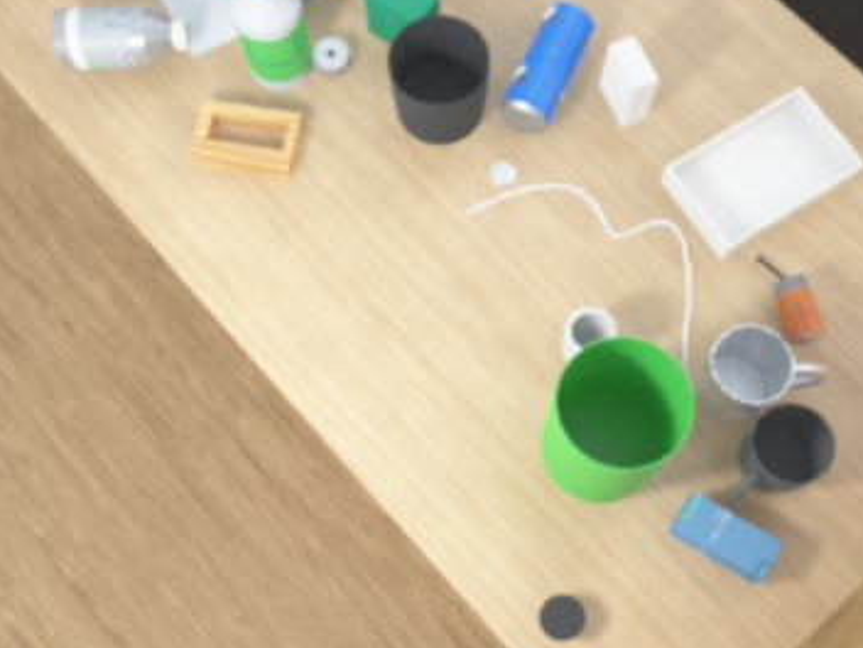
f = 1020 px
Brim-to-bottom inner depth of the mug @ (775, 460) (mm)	62 millimeters
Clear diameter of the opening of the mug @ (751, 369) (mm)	71 millimeters
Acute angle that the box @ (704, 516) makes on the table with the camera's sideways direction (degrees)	32 degrees
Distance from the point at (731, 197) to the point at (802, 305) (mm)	141 millimeters
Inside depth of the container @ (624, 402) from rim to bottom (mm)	152 millimeters
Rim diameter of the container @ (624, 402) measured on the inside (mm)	109 millimeters
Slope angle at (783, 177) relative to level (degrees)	0 degrees
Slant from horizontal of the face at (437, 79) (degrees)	0 degrees
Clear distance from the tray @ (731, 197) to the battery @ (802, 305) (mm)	51 millimeters
